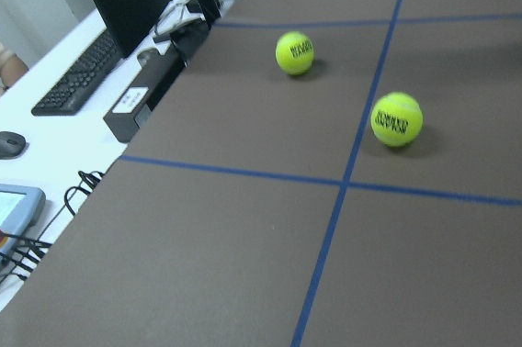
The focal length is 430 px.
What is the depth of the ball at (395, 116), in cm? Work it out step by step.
Real size ≈ 6.9 cm
Endpoints: (385, 96), (408, 142)
Size in the image = √((408 - 385)² + (142 - 96)²) = 51 px
Distance from the camera = focal length × real size / size in the image = 430 × 6.9 / 51 = 58.2 cm
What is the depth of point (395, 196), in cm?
54.3
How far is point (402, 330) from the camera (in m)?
0.431
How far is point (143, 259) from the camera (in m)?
0.564
